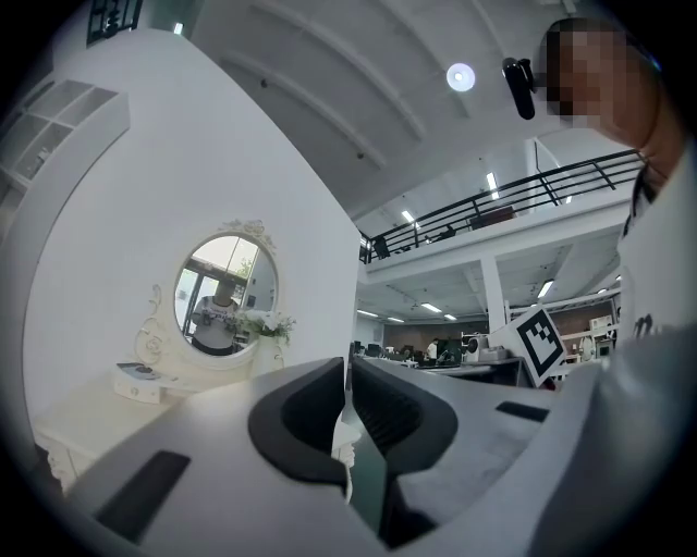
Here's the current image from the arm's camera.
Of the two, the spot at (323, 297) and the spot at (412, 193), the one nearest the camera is the spot at (323, 297).
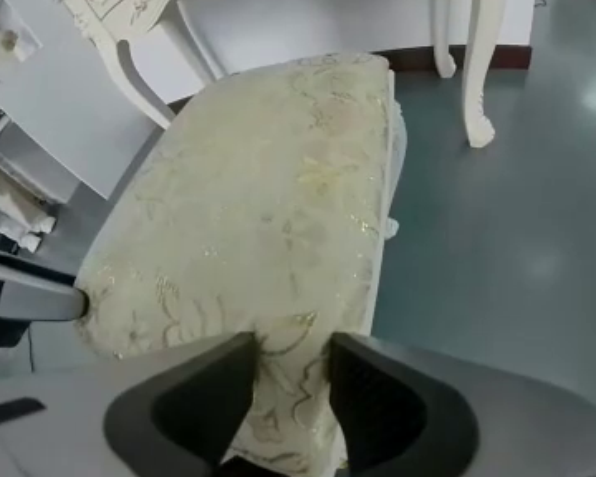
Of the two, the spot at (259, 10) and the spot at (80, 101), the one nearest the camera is the spot at (259, 10).
